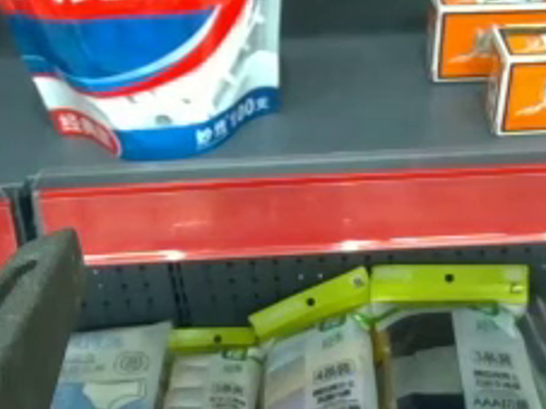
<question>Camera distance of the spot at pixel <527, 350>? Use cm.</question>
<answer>It's roughly 77.8 centimeters from the lens.</answer>
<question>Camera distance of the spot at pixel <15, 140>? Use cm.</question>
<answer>It's roughly 43.7 centimeters from the lens.</answer>
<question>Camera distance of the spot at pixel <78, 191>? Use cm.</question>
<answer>It's roughly 39.8 centimeters from the lens.</answer>
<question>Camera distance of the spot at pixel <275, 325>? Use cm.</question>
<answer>It's roughly 82.3 centimeters from the lens.</answer>
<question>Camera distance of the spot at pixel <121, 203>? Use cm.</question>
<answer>It's roughly 39.7 centimeters from the lens.</answer>
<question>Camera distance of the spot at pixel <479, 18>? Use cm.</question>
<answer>It's roughly 43.6 centimeters from the lens.</answer>
